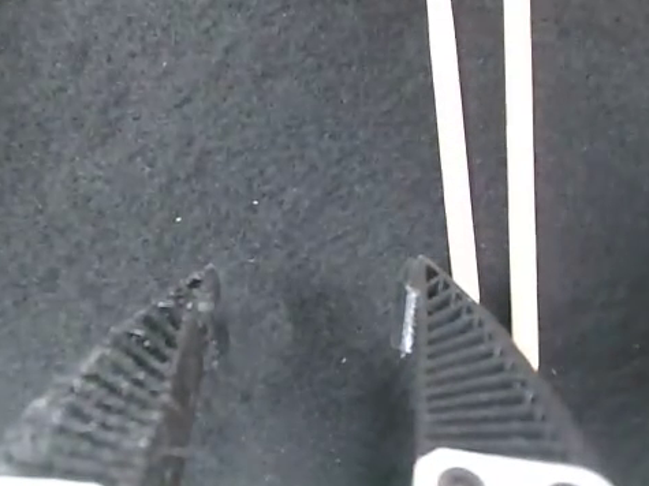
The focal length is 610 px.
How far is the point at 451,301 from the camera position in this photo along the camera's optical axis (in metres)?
0.12

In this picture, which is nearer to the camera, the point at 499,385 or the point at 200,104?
the point at 499,385

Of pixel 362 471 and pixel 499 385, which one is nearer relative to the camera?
pixel 499 385

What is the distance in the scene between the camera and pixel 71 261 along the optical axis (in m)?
0.14

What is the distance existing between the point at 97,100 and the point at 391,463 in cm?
10.9

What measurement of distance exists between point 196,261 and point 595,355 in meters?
0.10

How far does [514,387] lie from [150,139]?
0.306 feet

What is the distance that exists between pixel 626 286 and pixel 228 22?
112 mm

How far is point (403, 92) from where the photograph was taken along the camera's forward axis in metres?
0.14

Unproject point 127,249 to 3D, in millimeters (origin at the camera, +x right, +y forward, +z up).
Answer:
(-46, 142, -1)

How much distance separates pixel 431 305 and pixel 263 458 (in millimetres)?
61

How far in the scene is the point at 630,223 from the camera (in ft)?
0.49

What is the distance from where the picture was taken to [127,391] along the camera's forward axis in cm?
9.5

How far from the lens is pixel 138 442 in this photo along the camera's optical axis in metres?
0.09

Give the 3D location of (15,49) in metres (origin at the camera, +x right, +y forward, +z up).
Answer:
(-0.070, 0.136, 0.044)

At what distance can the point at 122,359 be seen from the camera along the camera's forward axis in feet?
0.33

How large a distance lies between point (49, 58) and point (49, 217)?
37mm

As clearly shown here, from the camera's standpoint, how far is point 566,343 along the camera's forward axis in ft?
0.49

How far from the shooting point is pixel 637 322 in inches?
5.98

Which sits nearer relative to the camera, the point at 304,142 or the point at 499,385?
the point at 499,385

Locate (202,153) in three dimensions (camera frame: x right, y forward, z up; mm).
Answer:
(-28, 141, 21)
